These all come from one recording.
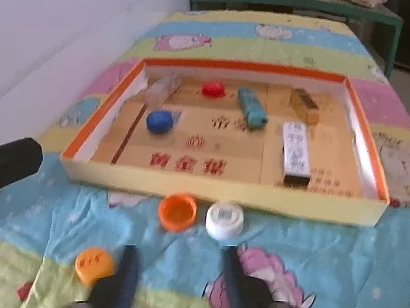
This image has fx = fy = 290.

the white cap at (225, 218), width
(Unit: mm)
30
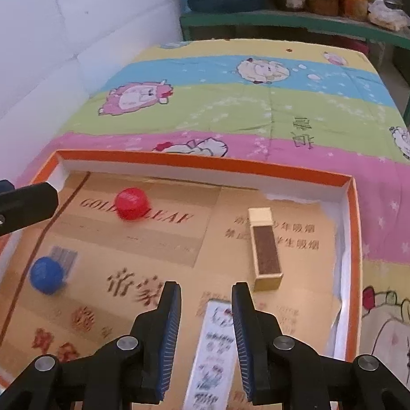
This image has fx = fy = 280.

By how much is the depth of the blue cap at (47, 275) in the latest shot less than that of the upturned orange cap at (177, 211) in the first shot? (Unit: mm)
54
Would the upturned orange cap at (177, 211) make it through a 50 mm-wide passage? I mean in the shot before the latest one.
yep
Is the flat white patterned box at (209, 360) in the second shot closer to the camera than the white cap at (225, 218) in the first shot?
yep
